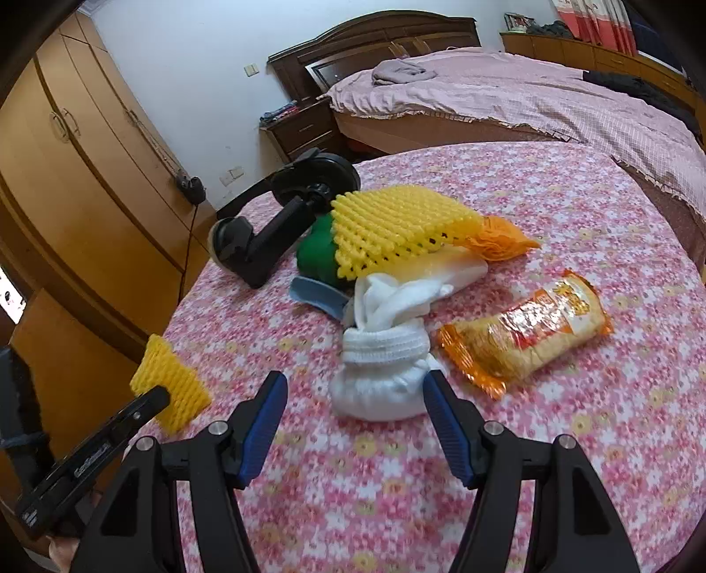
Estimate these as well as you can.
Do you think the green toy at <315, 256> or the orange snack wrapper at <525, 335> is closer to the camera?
Should be the orange snack wrapper.
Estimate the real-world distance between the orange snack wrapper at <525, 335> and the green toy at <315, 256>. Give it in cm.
My estimate is 16.2 cm.
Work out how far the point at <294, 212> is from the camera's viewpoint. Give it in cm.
The depth is 24.0 cm.
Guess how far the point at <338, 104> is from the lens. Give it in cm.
The point at <338, 104> sits about 130.5 cm away.
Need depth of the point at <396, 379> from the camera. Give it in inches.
The point at <396, 379> sits about 4.8 in away.
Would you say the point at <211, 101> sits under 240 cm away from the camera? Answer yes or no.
yes
